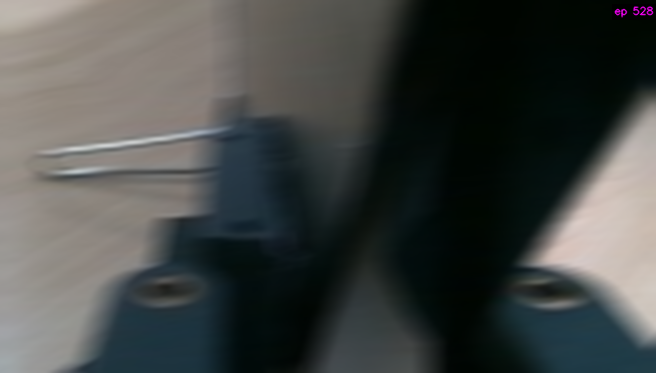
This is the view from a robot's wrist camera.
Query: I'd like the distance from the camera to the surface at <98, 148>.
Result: Approximately 27.9 cm.
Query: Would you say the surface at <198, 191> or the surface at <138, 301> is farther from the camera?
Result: The surface at <198, 191> is further.
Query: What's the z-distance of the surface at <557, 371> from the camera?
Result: Its depth is about 6.8 cm.
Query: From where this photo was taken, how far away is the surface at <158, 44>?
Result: Estimated at 32.3 cm.
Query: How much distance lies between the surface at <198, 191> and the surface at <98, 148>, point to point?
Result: Somewhere around 4.3 cm.
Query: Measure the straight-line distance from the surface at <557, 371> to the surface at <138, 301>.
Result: I'd say 4.0 cm.
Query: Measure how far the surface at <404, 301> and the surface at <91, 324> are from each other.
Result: roughly 19.8 cm
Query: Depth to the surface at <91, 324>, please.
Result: The surface at <91, 324> sits about 23.9 cm away.
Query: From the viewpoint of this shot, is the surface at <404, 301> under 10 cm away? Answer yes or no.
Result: Yes
